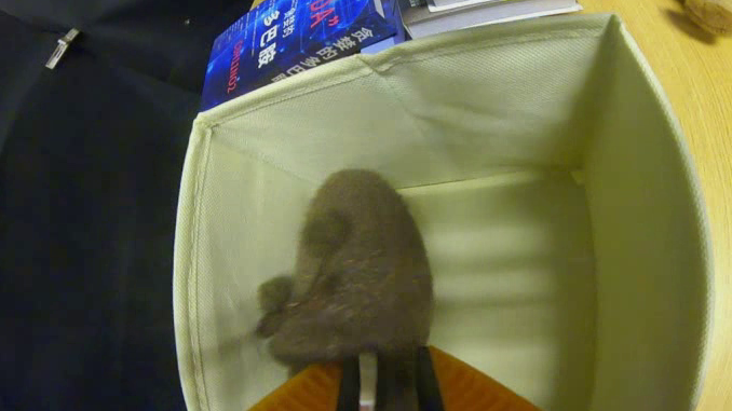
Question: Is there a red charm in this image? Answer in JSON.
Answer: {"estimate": false}

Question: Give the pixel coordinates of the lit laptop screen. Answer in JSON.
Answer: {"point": null}

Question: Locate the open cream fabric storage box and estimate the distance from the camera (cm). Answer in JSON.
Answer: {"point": [637, 241], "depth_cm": 12}

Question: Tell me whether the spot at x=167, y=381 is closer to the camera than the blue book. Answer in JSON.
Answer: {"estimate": false}

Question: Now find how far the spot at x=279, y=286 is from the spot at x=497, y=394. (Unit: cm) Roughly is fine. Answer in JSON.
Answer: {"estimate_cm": 14}

